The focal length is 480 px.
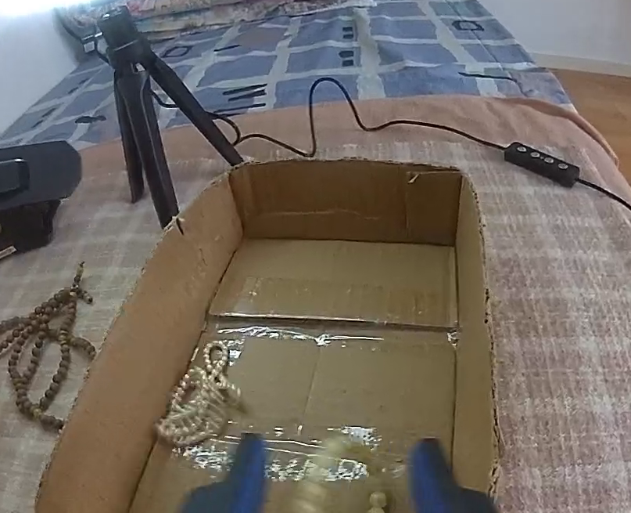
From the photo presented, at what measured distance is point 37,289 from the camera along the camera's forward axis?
370mm

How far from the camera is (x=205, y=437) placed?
0.237 meters

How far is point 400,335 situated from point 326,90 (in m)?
0.445

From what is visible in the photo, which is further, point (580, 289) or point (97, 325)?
point (97, 325)

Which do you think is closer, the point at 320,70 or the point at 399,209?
the point at 399,209

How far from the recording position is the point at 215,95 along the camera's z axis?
67.6 centimetres

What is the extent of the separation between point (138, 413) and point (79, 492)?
0.188 feet

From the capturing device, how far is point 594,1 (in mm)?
1286

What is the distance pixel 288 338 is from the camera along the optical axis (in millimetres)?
282

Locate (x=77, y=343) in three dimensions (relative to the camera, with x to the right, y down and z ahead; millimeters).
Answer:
(-170, 57, 307)

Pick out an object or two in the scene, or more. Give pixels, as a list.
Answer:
- cardboard box [474,326]
- pearl necklace [200,396]

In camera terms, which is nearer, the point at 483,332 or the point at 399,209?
the point at 483,332

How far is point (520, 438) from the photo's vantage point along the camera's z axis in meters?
0.214

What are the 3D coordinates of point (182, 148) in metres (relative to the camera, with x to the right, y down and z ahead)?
(-0.147, -0.122, 0.512)

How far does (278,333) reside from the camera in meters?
0.286

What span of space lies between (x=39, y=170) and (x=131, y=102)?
23.3 cm

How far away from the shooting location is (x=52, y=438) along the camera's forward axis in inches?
9.94

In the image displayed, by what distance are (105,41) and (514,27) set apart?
152.3cm
